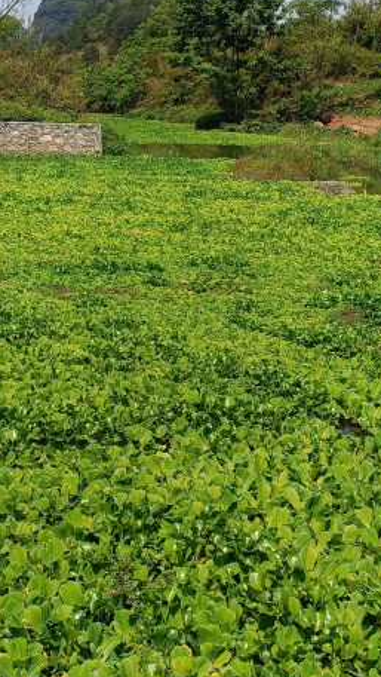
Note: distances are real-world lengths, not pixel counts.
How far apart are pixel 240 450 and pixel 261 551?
77cm

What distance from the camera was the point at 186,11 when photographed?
29.3 m

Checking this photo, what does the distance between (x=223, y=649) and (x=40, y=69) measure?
22.6 meters

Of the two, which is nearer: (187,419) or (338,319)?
(187,419)

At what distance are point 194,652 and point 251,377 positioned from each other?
2.18 metres

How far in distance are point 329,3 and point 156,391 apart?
113 ft

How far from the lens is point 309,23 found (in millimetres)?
32851

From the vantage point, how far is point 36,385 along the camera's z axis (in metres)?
4.22

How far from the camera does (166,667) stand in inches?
94.2

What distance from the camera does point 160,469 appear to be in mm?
3458

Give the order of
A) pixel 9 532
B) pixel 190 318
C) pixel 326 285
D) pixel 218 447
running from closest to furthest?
pixel 9 532, pixel 218 447, pixel 190 318, pixel 326 285

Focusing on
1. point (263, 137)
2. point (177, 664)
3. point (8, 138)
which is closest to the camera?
point (177, 664)

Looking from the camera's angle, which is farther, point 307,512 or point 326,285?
point 326,285

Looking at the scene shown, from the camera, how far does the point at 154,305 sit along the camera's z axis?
587cm

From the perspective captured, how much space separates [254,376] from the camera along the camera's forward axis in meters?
4.51

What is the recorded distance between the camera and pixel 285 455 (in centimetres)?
366

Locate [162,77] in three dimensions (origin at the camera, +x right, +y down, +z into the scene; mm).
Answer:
(-1652, -15631, 39798)

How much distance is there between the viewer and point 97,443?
3.69 metres

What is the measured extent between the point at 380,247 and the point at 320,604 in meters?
6.31

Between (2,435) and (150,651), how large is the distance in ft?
5.08

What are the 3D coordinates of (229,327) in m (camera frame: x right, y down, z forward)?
(0.30, -0.10, 5.43)

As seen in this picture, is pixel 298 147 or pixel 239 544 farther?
pixel 298 147

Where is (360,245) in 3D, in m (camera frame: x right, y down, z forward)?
(2.06, -1.14, 8.43)
